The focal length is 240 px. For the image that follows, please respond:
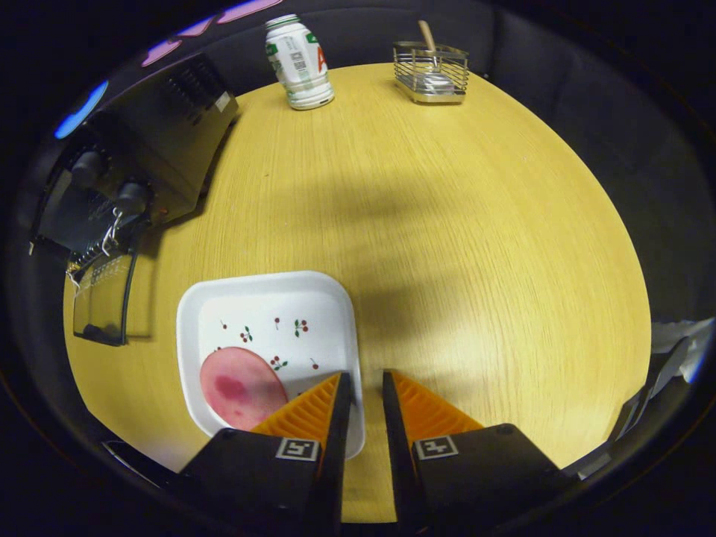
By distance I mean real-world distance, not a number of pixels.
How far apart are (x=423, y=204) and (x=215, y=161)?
283 millimetres

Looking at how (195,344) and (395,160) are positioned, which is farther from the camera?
(395,160)

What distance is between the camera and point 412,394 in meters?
0.110

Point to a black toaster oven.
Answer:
(139,171)

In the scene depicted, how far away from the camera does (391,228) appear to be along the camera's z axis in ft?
0.594

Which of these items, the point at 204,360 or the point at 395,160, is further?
the point at 395,160

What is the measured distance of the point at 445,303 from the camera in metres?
0.156

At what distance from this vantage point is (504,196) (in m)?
0.172

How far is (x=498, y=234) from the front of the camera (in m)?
0.163

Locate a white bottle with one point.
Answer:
(300, 63)

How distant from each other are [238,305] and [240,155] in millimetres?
218

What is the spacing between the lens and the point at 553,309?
0.136 m

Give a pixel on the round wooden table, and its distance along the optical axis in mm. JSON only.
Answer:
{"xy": [452, 247], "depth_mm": 167}

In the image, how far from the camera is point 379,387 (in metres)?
0.145

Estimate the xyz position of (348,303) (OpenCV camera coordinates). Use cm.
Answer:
(-0.6, 2.6, 15.8)

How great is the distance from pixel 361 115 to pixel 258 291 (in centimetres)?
25.0

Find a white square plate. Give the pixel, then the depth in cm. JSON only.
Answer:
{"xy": [274, 314], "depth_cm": 17.3}

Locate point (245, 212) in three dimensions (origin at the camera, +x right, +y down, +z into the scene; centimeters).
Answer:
(-11.0, -6.4, 21.6)

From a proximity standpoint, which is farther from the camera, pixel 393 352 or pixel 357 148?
pixel 357 148

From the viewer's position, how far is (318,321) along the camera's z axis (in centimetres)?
16.6

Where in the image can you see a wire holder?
(431, 74)

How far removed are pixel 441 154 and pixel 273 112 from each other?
0.881ft
